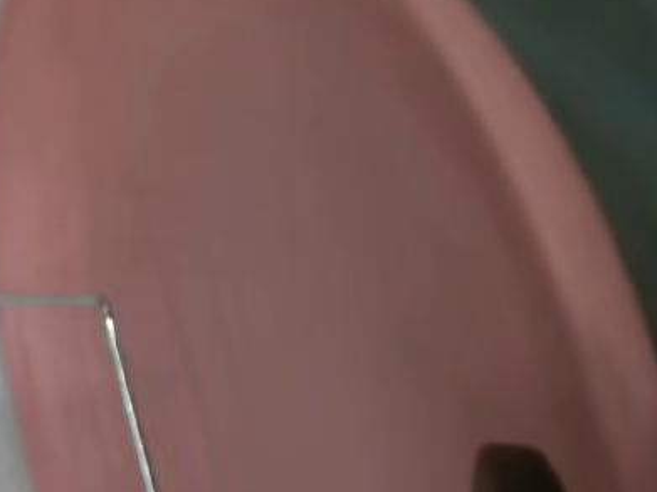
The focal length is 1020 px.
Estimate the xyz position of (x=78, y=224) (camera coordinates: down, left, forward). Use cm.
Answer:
(-0.5, 6.2, 25.1)

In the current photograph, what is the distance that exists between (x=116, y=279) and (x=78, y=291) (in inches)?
0.59

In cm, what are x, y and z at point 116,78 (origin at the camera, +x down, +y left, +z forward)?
(-3.7, 4.6, 22.1)

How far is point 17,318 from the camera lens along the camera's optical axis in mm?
266

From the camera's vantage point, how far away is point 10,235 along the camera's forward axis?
0.851 ft

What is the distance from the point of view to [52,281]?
0.260 meters

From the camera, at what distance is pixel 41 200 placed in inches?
9.96

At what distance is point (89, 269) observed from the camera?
254 mm

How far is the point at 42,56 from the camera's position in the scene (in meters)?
0.230

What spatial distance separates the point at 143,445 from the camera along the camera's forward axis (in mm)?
256

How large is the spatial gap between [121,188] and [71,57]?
0.105ft

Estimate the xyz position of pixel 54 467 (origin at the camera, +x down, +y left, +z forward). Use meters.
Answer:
(0.059, 0.073, 0.268)

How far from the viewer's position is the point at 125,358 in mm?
255

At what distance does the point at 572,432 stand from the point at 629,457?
18mm

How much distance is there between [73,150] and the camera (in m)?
0.243
